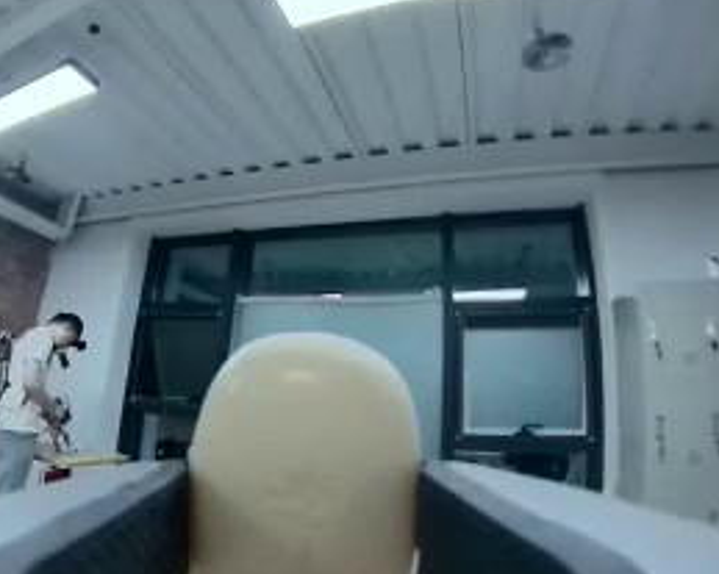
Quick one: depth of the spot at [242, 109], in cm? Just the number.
225.9
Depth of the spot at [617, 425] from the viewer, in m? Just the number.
2.050
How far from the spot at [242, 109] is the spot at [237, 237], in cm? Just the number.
125.5
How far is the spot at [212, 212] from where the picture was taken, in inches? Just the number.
119.5
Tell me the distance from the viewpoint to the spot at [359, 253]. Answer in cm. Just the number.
307.4
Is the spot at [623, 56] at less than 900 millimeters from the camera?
No.
